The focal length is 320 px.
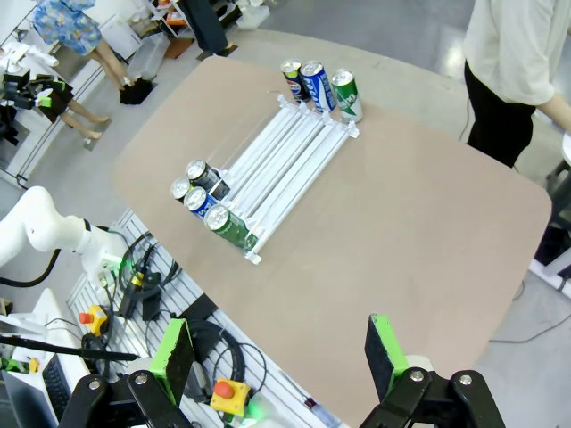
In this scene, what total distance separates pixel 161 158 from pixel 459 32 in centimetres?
223.3

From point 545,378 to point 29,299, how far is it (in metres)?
4.000

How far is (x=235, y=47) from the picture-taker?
2.596m

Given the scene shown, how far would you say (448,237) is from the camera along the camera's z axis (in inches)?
22.21

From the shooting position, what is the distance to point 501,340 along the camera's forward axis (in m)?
1.160

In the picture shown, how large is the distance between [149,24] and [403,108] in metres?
3.275

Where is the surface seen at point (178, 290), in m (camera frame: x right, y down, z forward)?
(-0.318, 0.200, 0.911)

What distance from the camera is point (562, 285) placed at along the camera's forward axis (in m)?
1.098

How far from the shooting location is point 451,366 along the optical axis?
475 mm

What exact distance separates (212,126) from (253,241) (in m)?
0.423

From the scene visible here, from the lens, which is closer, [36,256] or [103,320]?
[103,320]

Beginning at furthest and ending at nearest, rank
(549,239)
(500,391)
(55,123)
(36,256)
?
(55,123)
(36,256)
(549,239)
(500,391)

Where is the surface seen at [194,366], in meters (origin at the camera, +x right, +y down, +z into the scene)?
(-0.236, 0.366, 0.751)

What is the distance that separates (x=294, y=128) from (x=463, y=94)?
1.463 metres

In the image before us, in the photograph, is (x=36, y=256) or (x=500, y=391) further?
(x=36, y=256)

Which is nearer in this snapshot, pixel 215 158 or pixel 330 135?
pixel 330 135

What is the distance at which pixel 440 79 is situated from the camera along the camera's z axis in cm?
175.1

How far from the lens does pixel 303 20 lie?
8.056ft

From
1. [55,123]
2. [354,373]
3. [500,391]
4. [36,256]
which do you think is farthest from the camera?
[55,123]

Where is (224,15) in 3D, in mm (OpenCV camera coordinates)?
(-612, -2035, 2707)

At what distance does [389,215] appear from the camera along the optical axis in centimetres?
62.3

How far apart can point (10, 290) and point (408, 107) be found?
425.4 centimetres

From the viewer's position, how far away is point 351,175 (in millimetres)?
686
